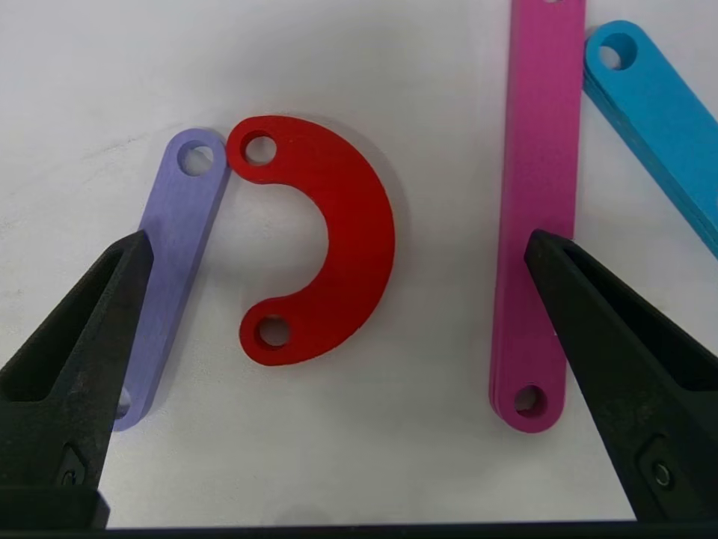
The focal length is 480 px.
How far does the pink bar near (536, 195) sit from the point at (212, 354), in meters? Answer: They're about 0.100 m apart.
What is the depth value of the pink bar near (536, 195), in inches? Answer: Roughly 5.4 in from the viewpoint.
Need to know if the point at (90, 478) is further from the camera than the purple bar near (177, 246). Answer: no
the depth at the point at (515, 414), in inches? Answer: The point at (515, 414) sits about 5.3 in away.
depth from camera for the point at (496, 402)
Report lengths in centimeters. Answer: The depth is 13.5 cm.
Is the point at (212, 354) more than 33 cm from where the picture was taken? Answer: no
